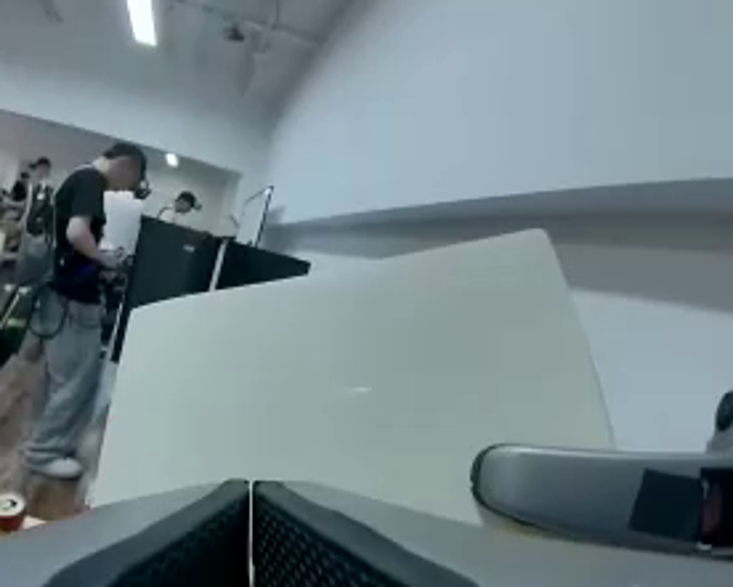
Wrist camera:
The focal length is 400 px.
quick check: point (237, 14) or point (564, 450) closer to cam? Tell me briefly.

point (564, 450)

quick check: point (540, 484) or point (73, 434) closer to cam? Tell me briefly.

point (540, 484)

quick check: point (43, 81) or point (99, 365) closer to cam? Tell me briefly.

point (99, 365)

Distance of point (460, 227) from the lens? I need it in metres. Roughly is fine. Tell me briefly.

About 1.3 meters from the camera.

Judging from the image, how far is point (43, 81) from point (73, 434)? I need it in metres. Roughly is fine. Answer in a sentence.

That's roughly 4.2 meters.

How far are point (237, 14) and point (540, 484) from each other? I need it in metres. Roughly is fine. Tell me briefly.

Around 3.8 meters.

